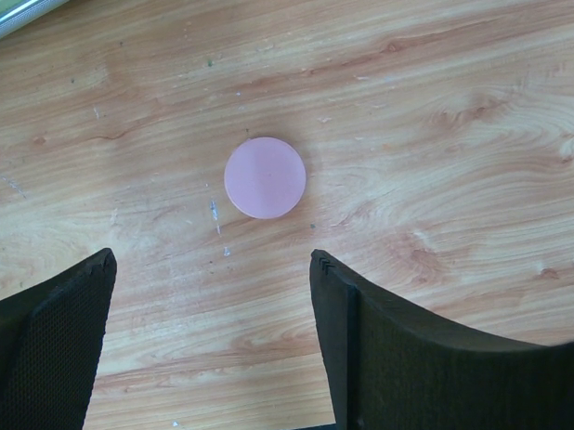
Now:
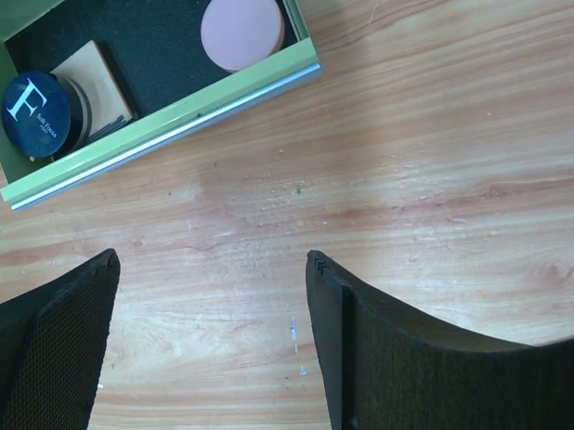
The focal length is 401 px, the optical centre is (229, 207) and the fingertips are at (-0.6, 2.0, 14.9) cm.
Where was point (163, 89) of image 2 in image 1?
out of view
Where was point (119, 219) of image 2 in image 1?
[16, 116]
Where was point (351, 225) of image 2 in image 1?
[264, 93]
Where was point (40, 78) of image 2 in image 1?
out of view
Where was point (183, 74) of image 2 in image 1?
out of view
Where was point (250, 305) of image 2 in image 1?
[168, 191]
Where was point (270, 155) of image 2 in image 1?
[178, 29]
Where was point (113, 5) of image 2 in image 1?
out of view
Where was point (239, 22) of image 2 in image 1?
out of view
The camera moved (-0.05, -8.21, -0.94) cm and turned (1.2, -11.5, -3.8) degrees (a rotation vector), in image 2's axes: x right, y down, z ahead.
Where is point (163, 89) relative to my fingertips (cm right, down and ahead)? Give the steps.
In image 1: out of view, so can't triangulate
Depth by eye ≈ 30.1 cm
Right of the camera = (x - centre x) * depth / focal length = (163 - 229) * 30.1 / 401 = -5.0 cm
Down from the camera = (y - centre y) * depth / focal length = (89 - 207) * 30.1 / 401 = -8.9 cm
Offset = (right, down, depth) - fingertips = (-5.0, -8.9, 30.1) - (-0.6, 2.0, 14.9) = (-4.4, -10.9, 15.2) cm
Between the fingers? no
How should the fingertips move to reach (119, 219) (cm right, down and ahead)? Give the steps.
In image 1: (16, 116)
Lens distortion: small
Without the rotation = (16, 116) rotated by (-1.2, 11.5, 3.8) degrees = (117, 121)
Shift in y = 121 - 219 = -98 px
Pixels from centre = 121 - 207 = -86 px
Depth = (focal length * move down - pixels from centre * move ahead) / shift = (401 * (-8.21) - (-86) * (-0.94)) / (-98) = (-3292.21 - 80.84) / (-98) = -3373.05 / (-98) = 34.4 cm
Right of the camera = (x - centre x) * depth / focal length = (119 - 229) * 34.4 / 401 = -9.4 cm
Down from the camera = (y - centre y) * depth / focal length = (219 - 207) * 34.4 / 401 = 1.0 cm
Offset = (right, down, depth) - fingertips = (-9.4, 1.0, 34.4) - (-0.6, 2.0, 14.9) = (-8.8, -1.0, 19.5) cm
Between the fingers? no
